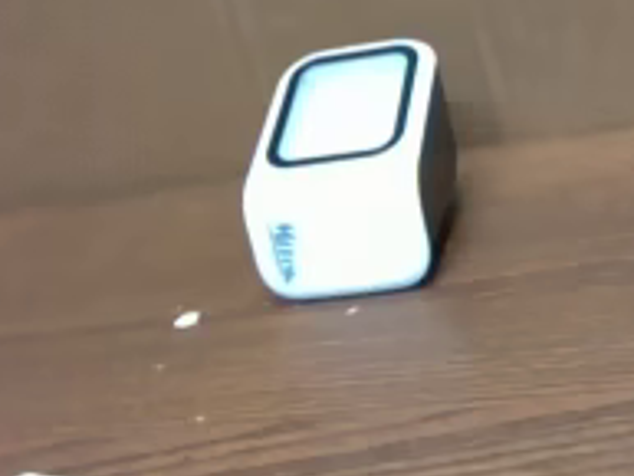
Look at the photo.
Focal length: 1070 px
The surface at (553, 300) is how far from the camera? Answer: 484 millimetres
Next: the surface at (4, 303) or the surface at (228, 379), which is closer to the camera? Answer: the surface at (228, 379)
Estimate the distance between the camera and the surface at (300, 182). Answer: 531 millimetres
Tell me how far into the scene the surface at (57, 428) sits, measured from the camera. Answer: 520 millimetres
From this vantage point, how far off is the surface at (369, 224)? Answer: 521 millimetres
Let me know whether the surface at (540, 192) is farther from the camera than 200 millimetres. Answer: yes
